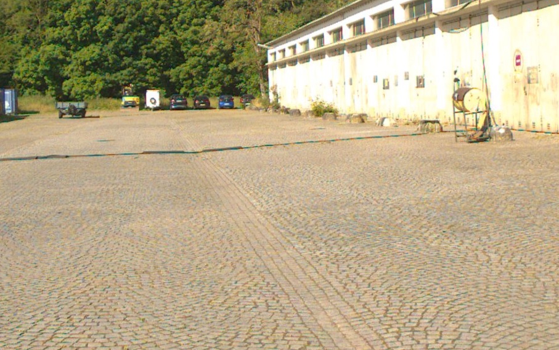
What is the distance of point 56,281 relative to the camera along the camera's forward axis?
27.4 ft

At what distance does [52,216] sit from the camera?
13076mm

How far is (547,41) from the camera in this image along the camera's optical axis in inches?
1078

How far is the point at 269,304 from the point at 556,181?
8.60 meters

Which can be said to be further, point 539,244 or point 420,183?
point 420,183

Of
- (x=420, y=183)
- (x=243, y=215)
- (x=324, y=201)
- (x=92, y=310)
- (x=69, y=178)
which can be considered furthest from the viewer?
(x=69, y=178)

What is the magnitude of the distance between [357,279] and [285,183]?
9.51 m

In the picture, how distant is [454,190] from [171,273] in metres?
6.85

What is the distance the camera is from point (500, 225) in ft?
35.4

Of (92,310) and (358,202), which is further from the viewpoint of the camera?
(358,202)

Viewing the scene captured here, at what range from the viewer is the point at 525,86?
29.2 metres

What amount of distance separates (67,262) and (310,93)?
2291 inches

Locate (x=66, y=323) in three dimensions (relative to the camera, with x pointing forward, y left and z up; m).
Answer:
(6.79, 1.43, -0.95)

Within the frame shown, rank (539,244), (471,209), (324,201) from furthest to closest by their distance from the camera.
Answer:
(324,201) > (471,209) > (539,244)

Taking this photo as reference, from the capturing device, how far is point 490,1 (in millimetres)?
30722

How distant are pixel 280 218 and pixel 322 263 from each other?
3.56 metres

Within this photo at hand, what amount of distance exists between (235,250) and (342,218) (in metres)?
2.46

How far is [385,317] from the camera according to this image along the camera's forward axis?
22.4 feet

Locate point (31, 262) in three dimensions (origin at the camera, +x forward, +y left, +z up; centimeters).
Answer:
(926, 229, -77)

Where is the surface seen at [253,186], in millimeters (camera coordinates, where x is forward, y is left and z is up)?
(17310, 448, -183)

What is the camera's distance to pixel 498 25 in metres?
31.1

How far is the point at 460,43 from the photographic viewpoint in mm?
35076

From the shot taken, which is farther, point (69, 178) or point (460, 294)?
point (69, 178)
